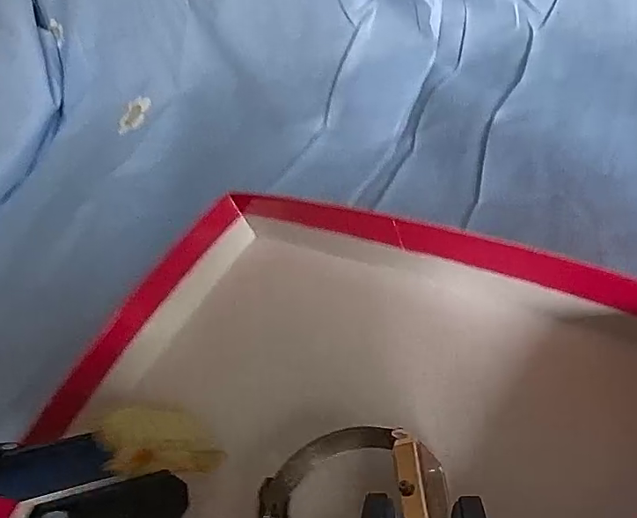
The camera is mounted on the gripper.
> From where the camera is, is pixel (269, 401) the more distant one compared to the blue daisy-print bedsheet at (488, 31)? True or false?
false
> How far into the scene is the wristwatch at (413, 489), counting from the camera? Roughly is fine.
Its depth is about 13 cm.
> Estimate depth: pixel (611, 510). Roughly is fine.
Pixel (611, 510) sits about 11 cm away.
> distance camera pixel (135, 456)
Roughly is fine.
Pixel (135, 456) sits about 16 cm away.
